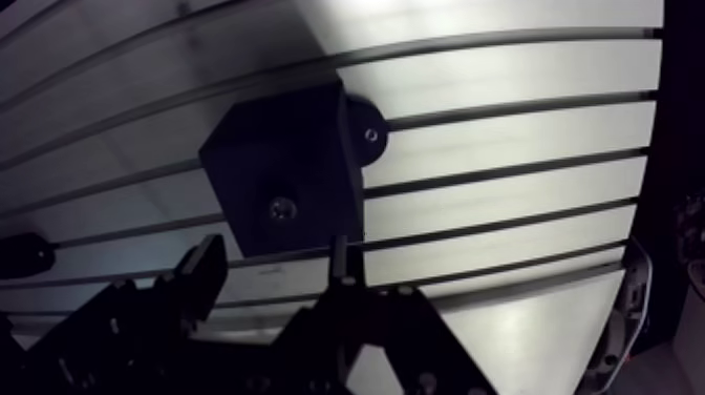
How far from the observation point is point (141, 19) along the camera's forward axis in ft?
0.704

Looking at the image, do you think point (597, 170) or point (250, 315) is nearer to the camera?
point (597, 170)

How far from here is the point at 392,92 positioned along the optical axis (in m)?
0.249

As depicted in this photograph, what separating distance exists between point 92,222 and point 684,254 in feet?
7.074

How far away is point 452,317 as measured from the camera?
35.4 cm

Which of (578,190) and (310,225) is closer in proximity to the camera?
(310,225)

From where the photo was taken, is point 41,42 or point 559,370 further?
point 559,370

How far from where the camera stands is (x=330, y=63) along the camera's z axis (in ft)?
0.789

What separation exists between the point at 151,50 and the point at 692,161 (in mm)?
1948

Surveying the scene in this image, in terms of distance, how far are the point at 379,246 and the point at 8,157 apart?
1.154 feet

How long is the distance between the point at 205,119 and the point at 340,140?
0.389 ft

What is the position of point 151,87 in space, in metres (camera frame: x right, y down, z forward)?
(-0.135, -0.083, 0.243)

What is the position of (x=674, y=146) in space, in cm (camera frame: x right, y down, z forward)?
(134.6, -25.6, 124.4)

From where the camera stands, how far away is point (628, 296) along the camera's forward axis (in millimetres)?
345

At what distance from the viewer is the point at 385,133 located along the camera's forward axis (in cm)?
25.5

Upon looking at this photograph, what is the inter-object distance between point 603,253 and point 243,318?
36.1 cm

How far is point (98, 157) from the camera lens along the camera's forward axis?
0.275m

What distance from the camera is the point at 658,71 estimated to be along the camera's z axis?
224 mm

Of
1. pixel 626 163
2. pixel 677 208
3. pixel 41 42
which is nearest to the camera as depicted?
pixel 41 42

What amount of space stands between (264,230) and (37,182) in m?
0.250

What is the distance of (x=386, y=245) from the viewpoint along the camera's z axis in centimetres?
32.5

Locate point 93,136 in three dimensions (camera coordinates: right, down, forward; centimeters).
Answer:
(-19.8, -5.6, 26.4)

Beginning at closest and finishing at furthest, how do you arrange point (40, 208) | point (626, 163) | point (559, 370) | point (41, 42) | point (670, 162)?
point (41, 42) → point (626, 163) → point (40, 208) → point (559, 370) → point (670, 162)
